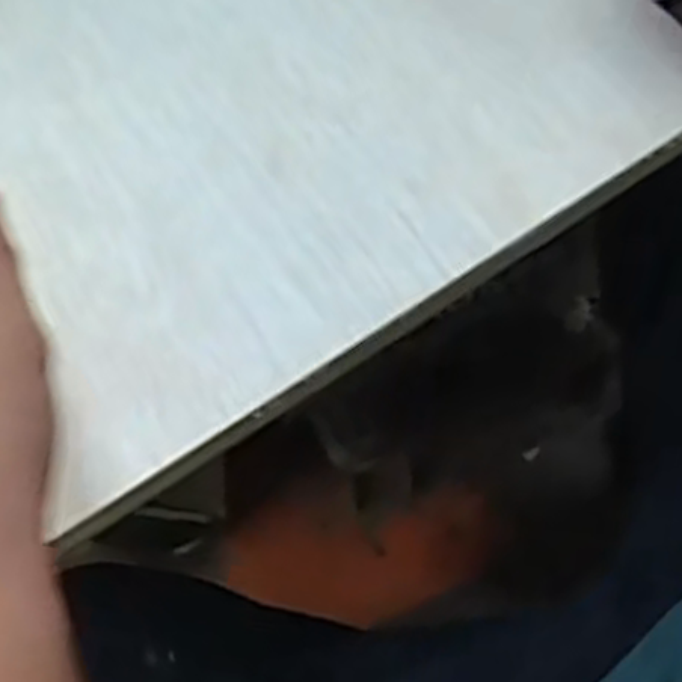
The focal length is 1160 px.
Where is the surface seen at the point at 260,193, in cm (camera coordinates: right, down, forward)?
(-2.9, -5.3, 41.7)

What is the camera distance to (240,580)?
1.104 m

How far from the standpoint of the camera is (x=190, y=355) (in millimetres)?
398

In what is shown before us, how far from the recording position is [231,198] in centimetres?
41.8

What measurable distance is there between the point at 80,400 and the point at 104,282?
4.5cm

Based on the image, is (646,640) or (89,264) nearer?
(89,264)

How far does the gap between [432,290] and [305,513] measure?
742 millimetres

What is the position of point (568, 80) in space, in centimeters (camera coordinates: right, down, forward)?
(8.7, -10.0, 43.4)

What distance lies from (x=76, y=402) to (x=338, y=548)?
76.4 cm

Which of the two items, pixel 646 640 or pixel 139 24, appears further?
pixel 646 640

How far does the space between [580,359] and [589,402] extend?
0.298 ft

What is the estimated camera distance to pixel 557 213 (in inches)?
16.09

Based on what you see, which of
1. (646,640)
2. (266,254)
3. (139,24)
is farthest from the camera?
(646,640)

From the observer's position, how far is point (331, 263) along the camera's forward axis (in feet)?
1.326

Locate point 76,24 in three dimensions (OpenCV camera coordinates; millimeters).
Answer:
(-104, -125, 454)

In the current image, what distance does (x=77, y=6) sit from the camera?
1.502ft

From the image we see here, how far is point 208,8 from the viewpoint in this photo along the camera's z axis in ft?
1.495

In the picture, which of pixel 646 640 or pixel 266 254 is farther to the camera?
pixel 646 640

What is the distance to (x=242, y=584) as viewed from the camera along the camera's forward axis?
1.107 m

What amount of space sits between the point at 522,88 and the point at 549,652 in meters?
0.255

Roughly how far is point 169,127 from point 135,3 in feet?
0.208

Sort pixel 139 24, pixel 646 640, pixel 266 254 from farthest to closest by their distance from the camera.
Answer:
pixel 646 640, pixel 139 24, pixel 266 254

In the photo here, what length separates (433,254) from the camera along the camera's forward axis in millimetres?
403
